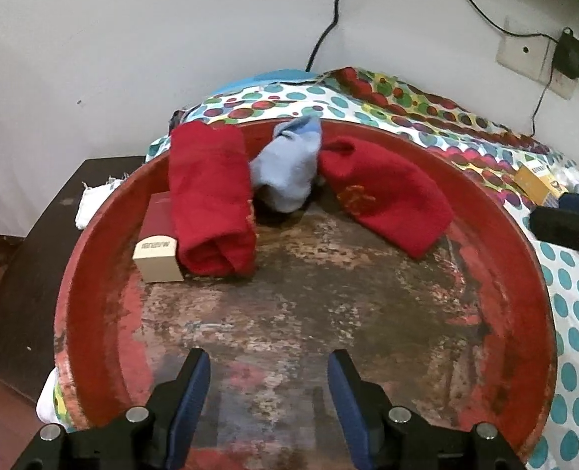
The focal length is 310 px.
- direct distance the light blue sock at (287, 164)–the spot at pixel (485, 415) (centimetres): 21.0
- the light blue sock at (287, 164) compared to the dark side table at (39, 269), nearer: light blue sock
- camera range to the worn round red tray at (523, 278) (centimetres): 17.8
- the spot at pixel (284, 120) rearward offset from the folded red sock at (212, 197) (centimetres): 9.8
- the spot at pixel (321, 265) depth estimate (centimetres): 20.7
